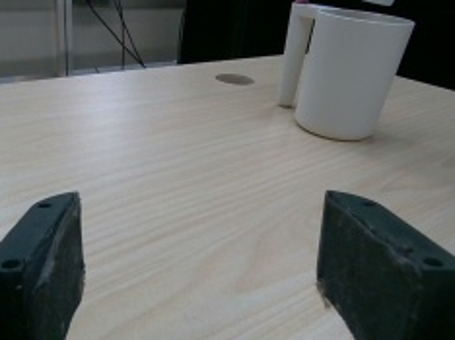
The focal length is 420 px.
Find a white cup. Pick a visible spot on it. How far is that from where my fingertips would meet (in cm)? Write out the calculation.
Where the fingertips would meet: at (205, 218), depth: about 11.4 cm
White cup: at (343, 78), depth: about 33.3 cm
Ahead = object depth - fingertip depth = 33.3 - 11.4 = 21.9 cm
Right of the fingertips: about 12.8 cm
Down from the fingertips: about -9.7 cm
Distance = sqrt(ahead^2 + right^2 + down^2) = sqrt(21.9^2 + 12.8^2 + (-9.7)^2) = 27.2 cm
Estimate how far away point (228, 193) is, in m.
0.267
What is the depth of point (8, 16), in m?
1.438
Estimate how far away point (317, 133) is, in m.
0.363
